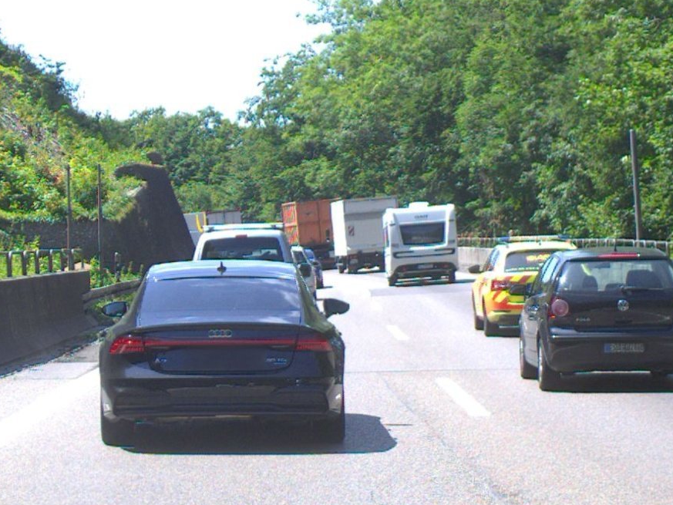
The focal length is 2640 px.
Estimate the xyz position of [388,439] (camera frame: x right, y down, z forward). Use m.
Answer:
(0.43, 1.50, 21.43)

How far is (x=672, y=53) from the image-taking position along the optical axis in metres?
65.7

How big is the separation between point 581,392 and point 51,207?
1711 inches

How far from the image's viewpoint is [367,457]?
64.1 ft

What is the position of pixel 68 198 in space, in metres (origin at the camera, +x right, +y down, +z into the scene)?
(-6.81, -1.36, 67.10)

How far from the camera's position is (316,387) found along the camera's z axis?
19.1 metres

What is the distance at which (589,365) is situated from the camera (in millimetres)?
26297

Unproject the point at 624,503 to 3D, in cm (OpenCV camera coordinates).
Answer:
(171, 149, 1586)

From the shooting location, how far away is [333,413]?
1911 cm

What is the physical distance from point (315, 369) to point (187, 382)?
36.8 inches

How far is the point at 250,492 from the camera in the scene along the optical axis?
1680 centimetres

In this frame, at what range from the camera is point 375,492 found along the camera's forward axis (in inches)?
661

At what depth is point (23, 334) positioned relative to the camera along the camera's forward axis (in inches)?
1432

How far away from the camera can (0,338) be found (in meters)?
34.2
